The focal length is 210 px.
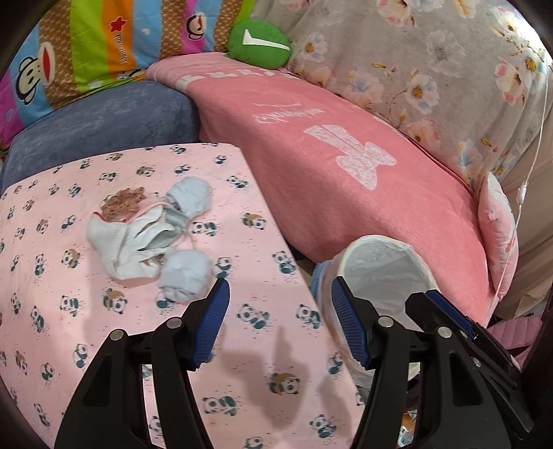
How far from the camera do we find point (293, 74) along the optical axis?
0.958m

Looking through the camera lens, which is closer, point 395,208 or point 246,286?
point 246,286

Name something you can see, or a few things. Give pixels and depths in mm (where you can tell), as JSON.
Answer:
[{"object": "pink blanket", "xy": [346, 155], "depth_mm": 448}, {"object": "pink panda-print table", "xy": [95, 328]}, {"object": "green round cushion", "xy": [259, 43], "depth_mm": 786}, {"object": "blue cushion", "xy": [104, 128]}, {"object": "striped monkey-print pillow", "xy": [86, 45]}, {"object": "floral cover", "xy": [432, 69]}]

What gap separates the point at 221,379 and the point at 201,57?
113.5cm

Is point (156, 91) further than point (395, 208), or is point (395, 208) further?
point (156, 91)

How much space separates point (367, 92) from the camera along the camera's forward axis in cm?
78.8

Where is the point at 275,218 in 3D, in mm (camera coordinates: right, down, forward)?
(-14, -20, 538)

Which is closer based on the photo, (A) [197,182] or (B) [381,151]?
(A) [197,182]

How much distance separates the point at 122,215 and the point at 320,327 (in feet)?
0.955

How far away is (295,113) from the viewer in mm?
534

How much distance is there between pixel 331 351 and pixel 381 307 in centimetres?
27.6

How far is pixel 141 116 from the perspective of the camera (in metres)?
0.460

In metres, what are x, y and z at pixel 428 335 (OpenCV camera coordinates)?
(0.064, 0.048, 0.067)

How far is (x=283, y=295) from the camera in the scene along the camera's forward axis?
0.258 meters

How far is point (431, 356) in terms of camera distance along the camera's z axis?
0.183ft

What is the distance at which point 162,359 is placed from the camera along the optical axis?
5.4cm

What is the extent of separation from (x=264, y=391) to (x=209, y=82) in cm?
76.9

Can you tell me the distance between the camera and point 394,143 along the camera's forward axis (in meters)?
0.650
